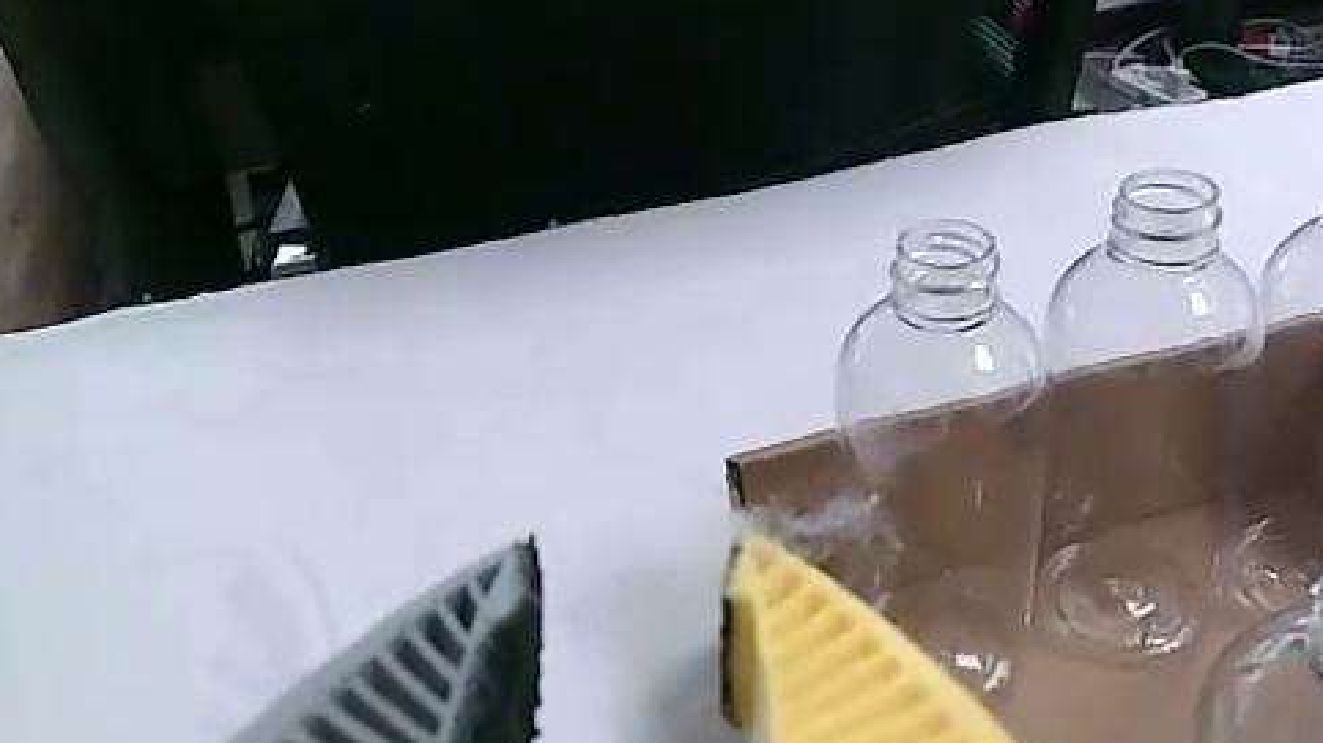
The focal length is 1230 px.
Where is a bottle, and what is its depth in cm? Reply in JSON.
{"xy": [940, 363], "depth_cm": 23.2}
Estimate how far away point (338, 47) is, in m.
0.60
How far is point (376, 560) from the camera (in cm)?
34.2
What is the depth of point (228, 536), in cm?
36.0
